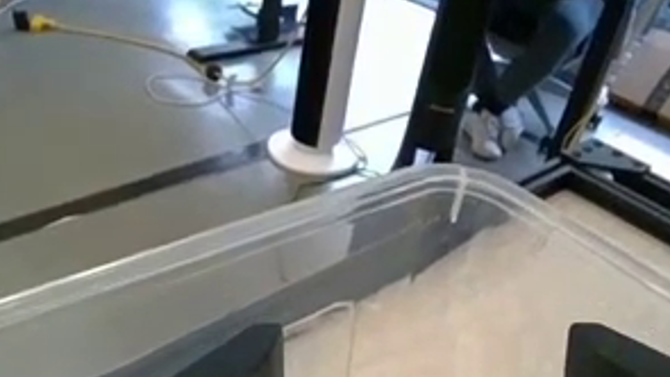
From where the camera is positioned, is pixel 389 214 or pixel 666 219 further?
pixel 666 219

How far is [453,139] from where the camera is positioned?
2.041 metres

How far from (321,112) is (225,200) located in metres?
0.415

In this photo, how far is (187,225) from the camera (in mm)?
1955

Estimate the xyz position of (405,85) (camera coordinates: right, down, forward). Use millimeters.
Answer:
(276, -402, 2921)

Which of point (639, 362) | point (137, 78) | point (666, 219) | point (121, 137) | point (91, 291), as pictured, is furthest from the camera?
point (137, 78)

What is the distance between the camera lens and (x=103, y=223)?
6.260 ft

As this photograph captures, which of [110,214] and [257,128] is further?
[257,128]

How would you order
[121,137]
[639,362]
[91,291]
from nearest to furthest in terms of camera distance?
[639,362], [91,291], [121,137]

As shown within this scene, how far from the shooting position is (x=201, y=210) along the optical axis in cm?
203.3

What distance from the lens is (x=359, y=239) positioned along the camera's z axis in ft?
0.897

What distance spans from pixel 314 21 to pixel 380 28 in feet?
4.454

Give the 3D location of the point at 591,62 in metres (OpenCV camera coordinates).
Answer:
(0.752, -0.367, 2.171)

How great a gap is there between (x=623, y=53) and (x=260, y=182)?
1156 millimetres

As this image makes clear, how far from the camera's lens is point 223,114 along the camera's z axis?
8.311ft

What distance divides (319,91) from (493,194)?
1.973m

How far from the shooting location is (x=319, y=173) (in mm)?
2250

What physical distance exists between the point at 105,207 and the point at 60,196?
12.8 centimetres

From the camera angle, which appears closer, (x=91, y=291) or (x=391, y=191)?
(x=91, y=291)

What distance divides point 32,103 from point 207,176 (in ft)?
2.186

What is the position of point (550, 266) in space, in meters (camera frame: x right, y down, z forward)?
(0.085, 0.031, 0.289)

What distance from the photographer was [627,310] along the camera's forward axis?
10.48 inches

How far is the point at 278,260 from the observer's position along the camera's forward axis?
9.69 inches
